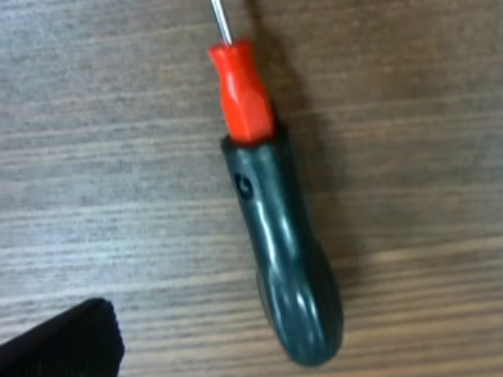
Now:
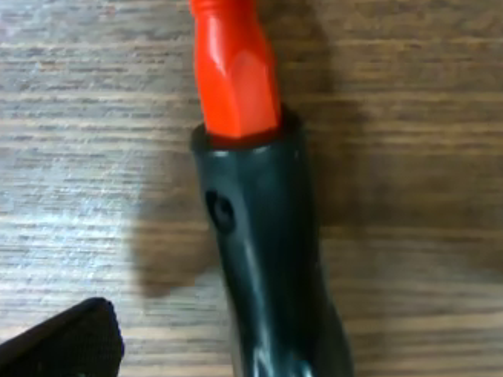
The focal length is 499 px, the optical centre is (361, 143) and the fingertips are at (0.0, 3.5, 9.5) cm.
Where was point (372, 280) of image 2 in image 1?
[345, 229]
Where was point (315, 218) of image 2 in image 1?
[300, 189]
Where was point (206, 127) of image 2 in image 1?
[230, 137]
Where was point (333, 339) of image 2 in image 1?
[321, 269]
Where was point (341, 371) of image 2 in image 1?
[329, 288]
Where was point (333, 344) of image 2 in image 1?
[321, 272]
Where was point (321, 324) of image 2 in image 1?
[312, 257]
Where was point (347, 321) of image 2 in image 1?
[333, 259]
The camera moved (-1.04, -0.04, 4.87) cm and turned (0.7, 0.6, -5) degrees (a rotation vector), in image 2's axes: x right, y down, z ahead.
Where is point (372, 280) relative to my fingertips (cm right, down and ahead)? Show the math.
Same point in image 1: (345, 229)
Lens distortion: small
Corrected for the turn = (345, 229) rotated by (-0.7, -0.6, 5) degrees = (332, 233)
Disparity in y = 233 - 280 = -47 px
Pixels from centre = 233 - 143 = 90 px
Depth = (focal length * move down - pixels from centre * move ahead) / disparity = (499 * (-0.04) - 90 * 4.87) / (-47) = (-19.96 - 438.3) / (-47) = -458.26 / (-47) = 9.8 cm
Right of the camera = (x - centre x) * depth / focal length = (372 - 361) * 9.8 / 499 = 0.2 cm
Down from the camera = (y - centre y) * depth / focal length = (280 - 143) * 9.8 / 499 = 2.7 cm
Offset = (right, down, depth) - fingertips = (0.2, 2.7, 9.8) - (0.0, 3.5, 9.5) = (0.2, -0.8, 0.3) cm
Is that point where the fingertips would close? maybe
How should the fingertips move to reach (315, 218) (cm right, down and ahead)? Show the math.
Same point in image 1: (300, 189)
Lens distortion: small
Corrected for the turn = (300, 189) rotated by (-0.7, -0.6, 5) degrees = (291, 189)
Disparity in y = 189 - 218 = -29 px
Pixels from centre = 189 - 143 = 46 px
Depth = (focal length * move down - pixels from centre * move ahead) / disparity = (499 * (-0.04) - 46 * 4.87) / (-29) = (-19.96 - 224.02) / (-29) = -243.98 / (-29) = 8.4 cm
Right of the camera = (x - centre x) * depth / focal length = (315 - 361) * 8.4 / 499 = -0.8 cm
Down from the camera = (y - centre y) * depth / focal length = (218 - 143) * 8.4 / 499 = 1.3 cm
Offset = (right, down, depth) - fingertips = (-0.8, 1.3, 8.4) - (0.0, 3.5, 9.5) = (-0.8, -2.2, -1.1) cm
Is that point where the fingertips would close? no
